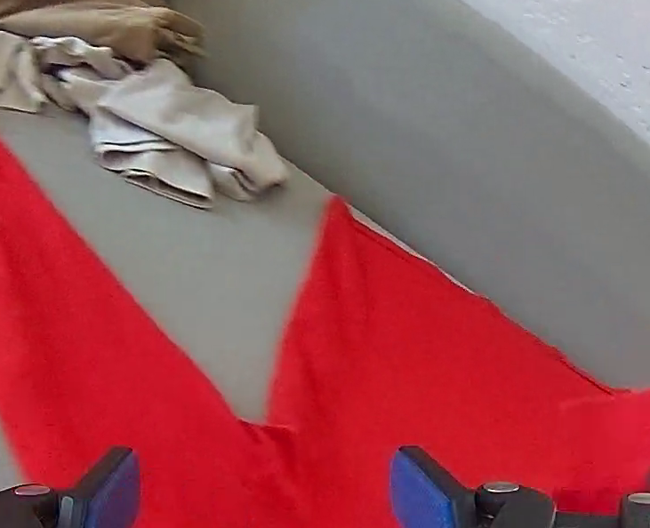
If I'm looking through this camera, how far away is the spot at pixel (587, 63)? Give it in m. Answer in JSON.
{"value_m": 0.781}
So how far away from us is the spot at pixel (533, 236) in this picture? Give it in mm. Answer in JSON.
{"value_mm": 715}
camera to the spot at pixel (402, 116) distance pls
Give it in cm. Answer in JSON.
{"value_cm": 73.5}
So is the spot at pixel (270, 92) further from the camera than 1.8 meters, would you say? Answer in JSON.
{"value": false}
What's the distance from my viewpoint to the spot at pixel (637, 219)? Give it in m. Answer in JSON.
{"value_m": 0.700}
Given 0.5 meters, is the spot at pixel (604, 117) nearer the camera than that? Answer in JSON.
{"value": false}
